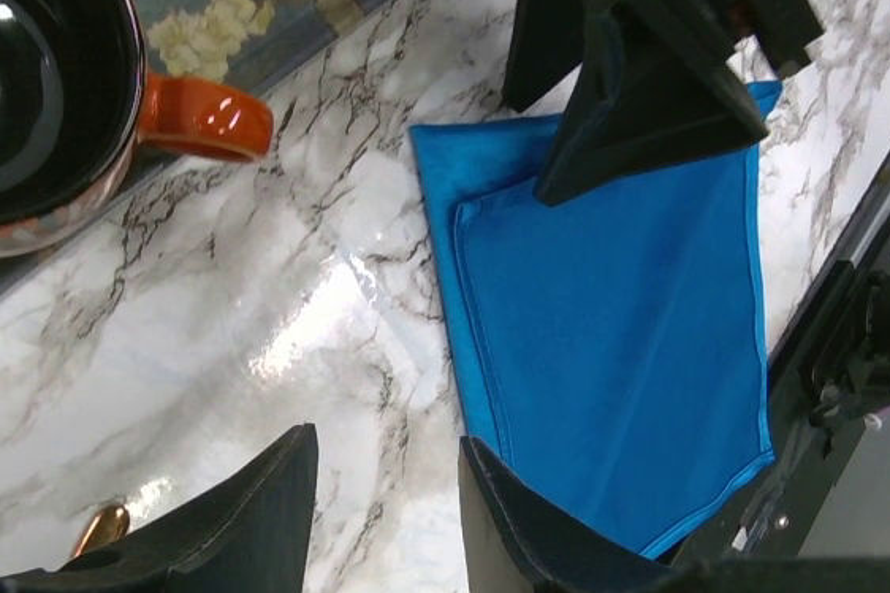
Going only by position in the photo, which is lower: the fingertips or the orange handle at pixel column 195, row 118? The fingertips are lower in the photo.
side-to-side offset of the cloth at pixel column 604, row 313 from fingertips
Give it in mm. Maybe 102 mm right.
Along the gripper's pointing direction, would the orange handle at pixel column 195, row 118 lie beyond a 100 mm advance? No
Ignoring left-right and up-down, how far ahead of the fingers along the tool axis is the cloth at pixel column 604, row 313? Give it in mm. About 136 mm along the axis.
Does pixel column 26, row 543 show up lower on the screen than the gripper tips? Yes.
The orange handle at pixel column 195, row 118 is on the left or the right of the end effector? left
